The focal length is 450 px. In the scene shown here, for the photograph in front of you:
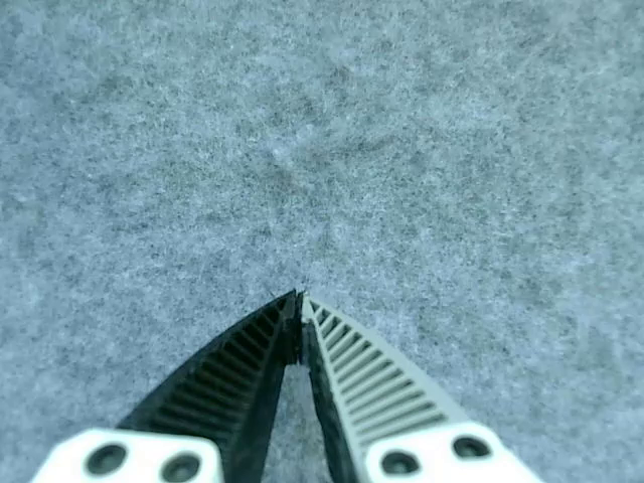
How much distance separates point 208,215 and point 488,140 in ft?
0.271

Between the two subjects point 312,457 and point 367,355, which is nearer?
point 367,355

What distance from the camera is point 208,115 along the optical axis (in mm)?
134

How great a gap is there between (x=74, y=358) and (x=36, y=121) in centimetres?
7.1

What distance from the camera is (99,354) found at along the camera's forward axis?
0.412 feet

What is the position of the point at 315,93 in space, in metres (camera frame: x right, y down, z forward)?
(-0.001, -0.043, 0.132)

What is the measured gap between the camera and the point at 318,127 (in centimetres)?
13.0

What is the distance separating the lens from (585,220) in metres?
0.127

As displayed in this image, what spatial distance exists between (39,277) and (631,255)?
6.53 inches

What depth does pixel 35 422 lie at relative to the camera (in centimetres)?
12.4

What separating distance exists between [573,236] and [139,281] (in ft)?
0.400

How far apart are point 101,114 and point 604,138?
146mm

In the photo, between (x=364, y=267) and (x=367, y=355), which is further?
(x=364, y=267)

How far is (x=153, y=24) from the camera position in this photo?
5.35 inches

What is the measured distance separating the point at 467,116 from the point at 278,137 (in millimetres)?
55

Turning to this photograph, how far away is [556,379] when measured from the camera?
0.400 feet

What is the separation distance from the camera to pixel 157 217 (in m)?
0.131

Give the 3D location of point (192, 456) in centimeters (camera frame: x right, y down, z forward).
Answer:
(-2.0, 3.3, 7.0)

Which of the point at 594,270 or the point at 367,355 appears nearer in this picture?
the point at 367,355

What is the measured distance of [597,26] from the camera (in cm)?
13.4

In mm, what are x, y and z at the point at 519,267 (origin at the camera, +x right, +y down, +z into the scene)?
(55, 7, 126)
